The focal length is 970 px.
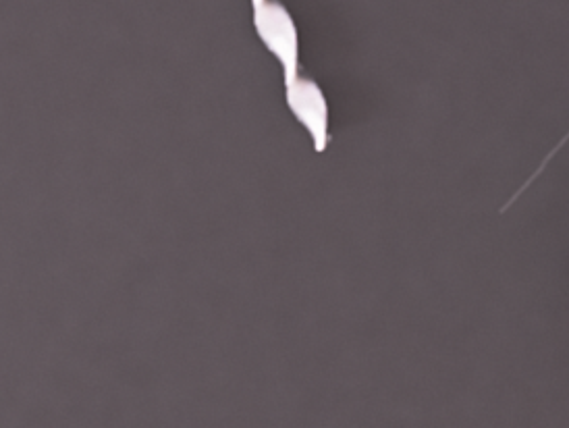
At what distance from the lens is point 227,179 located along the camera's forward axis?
165 millimetres

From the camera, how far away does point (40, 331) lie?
0.174m

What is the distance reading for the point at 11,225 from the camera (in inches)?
6.48

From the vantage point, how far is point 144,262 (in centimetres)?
17.0

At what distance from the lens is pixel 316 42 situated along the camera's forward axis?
6.16 inches

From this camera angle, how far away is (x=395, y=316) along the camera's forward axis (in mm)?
179
